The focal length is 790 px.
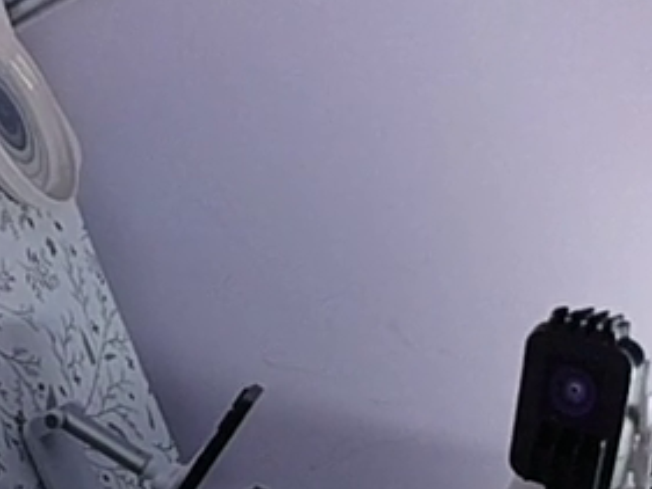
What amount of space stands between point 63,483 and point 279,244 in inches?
14.23

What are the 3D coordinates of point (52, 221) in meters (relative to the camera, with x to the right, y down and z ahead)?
(-0.235, -0.024, 0.654)

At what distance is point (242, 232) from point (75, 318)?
207 mm

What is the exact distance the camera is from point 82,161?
2.538 feet

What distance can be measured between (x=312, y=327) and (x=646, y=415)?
0.551m

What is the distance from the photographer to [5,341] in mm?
485

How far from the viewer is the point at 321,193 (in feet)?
2.525

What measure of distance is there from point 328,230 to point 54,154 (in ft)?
0.882

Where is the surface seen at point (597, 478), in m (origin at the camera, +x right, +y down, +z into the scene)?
(0.079, 0.066, 0.213)

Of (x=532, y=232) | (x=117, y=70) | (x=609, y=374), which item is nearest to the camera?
(x=609, y=374)

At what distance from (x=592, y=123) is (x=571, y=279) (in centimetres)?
15.7

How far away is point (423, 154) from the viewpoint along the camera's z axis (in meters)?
0.765

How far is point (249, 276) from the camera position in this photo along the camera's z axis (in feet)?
2.521

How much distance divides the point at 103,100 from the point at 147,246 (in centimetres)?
16.3

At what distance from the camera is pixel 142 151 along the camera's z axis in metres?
0.788

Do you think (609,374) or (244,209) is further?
(244,209)

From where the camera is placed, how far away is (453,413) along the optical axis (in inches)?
29.22

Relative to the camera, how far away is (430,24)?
0.775m

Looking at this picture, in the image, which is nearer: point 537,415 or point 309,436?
point 537,415

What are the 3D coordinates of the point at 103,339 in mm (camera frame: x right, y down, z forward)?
(-192, 80, 660)

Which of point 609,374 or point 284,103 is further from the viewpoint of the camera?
point 284,103

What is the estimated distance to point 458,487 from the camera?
0.736 m

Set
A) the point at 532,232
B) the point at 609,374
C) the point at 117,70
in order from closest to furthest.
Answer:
the point at 609,374 < the point at 532,232 < the point at 117,70
